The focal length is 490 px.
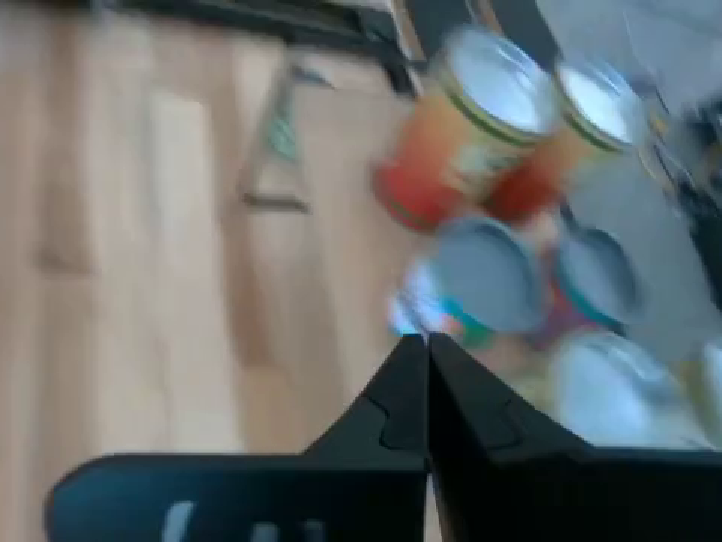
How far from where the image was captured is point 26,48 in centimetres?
41.4

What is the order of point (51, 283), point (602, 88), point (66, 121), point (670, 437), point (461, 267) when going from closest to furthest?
point (670, 437)
point (461, 267)
point (602, 88)
point (51, 283)
point (66, 121)

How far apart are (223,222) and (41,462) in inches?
8.40

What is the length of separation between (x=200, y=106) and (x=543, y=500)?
0.481m

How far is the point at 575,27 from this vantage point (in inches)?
100.29

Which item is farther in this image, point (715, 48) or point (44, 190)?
point (715, 48)

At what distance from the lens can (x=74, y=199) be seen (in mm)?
375

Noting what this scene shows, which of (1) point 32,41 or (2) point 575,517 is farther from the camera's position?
(1) point 32,41

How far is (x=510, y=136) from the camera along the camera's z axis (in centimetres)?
23.7

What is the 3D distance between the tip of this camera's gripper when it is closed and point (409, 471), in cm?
7.5

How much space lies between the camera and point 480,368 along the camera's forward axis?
0.085m

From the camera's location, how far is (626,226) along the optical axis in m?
2.013

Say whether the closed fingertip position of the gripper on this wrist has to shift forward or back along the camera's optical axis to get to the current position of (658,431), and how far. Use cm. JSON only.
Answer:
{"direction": "forward", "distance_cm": 7.6}

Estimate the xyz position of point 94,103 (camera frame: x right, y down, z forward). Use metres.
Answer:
(-0.226, -0.142, 0.417)

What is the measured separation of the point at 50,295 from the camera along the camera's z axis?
34.0cm

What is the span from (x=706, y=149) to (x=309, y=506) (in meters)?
2.963

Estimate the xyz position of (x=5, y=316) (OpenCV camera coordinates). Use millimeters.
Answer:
(-234, 30, 323)

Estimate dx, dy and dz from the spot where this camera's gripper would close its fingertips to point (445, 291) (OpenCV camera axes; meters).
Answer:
(0.026, -0.010, 0.117)

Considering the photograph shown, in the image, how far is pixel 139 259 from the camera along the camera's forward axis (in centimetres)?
37.5

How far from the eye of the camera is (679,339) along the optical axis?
1.829 metres

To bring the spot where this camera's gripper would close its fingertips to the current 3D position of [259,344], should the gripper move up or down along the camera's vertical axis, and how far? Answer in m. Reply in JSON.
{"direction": "down", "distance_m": 0.038}

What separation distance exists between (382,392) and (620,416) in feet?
0.469

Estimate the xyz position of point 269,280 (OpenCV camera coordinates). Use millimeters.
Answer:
(-76, 8, 412)

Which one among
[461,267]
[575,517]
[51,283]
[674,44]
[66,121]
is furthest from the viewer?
[674,44]

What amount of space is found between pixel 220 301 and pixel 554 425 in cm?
35.0
